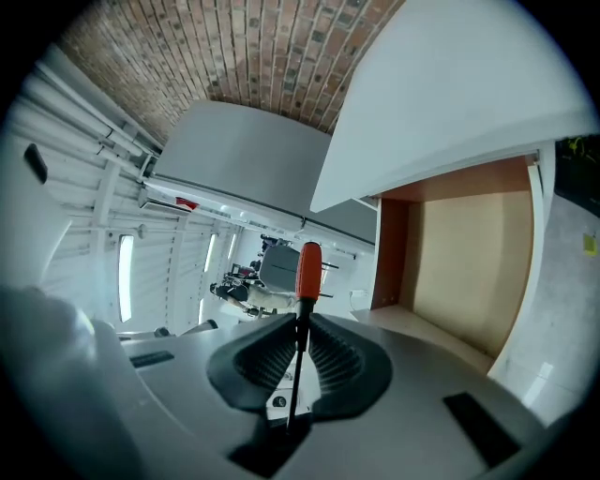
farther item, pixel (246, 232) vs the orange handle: Pixel (246, 232).
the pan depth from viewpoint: No pan visible.
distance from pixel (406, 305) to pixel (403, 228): 20.1 centimeters.
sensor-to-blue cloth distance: Not found.
